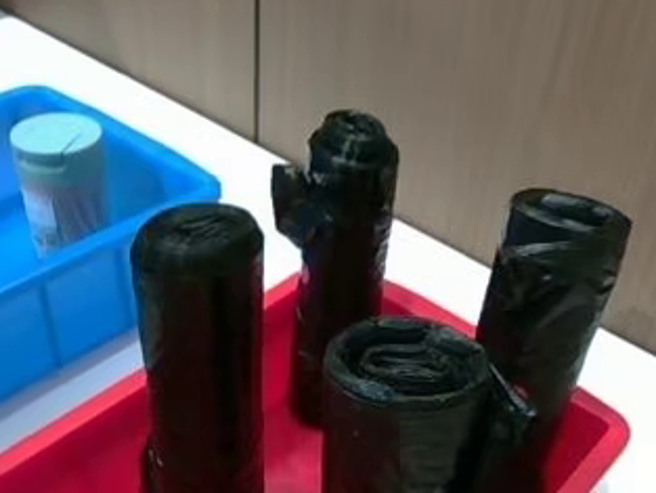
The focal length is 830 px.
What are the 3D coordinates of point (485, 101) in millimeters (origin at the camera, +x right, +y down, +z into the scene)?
(97, -88, 509)

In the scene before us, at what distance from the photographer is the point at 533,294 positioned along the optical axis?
29.9 centimetres

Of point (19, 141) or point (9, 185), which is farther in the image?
point (9, 185)

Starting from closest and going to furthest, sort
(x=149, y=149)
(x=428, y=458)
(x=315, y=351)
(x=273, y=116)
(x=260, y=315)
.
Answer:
(x=428, y=458) → (x=260, y=315) → (x=315, y=351) → (x=149, y=149) → (x=273, y=116)

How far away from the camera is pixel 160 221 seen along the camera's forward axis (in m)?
0.277

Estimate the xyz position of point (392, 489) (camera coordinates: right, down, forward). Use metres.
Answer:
(0.019, 0.071, 0.236)

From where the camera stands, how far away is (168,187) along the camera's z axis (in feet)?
1.647

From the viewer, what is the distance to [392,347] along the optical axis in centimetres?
24.1

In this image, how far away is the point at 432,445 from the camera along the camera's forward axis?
226mm

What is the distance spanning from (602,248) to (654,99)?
0.181 meters

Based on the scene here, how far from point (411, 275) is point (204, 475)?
25.4 cm

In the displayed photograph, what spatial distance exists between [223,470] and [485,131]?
0.955 feet

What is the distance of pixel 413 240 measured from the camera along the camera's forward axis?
1.886ft

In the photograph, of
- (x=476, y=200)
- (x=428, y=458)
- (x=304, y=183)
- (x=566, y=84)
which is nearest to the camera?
(x=428, y=458)

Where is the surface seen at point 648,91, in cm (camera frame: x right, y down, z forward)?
(17.2, -8.3, 43.7)

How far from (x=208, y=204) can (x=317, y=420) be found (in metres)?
0.167

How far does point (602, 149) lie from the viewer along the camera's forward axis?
46.9 centimetres

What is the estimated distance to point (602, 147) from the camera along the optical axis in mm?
468

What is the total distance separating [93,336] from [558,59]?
299mm

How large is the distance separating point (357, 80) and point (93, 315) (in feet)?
0.796

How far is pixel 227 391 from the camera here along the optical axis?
29.6 centimetres

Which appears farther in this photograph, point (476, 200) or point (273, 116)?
point (273, 116)

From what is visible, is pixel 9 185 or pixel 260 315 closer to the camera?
pixel 260 315
